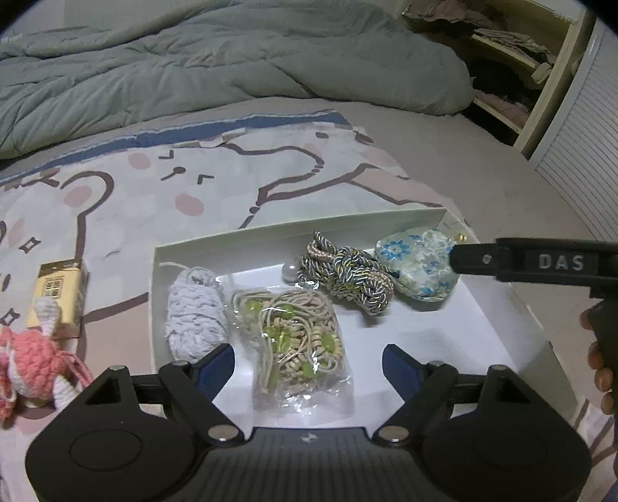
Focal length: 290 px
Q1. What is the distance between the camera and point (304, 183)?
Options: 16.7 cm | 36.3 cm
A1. 36.3 cm

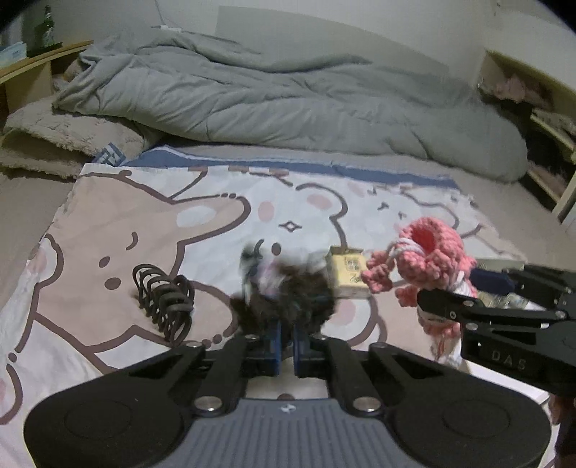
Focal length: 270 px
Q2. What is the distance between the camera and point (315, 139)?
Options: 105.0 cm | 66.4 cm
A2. 66.4 cm

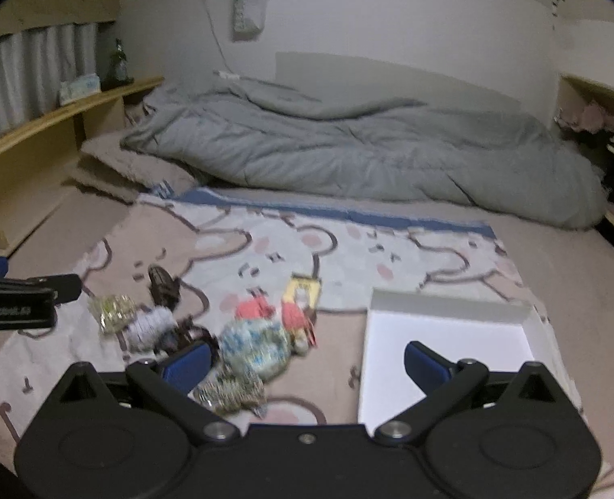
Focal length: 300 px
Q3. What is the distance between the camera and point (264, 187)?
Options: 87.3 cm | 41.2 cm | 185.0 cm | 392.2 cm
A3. 87.3 cm

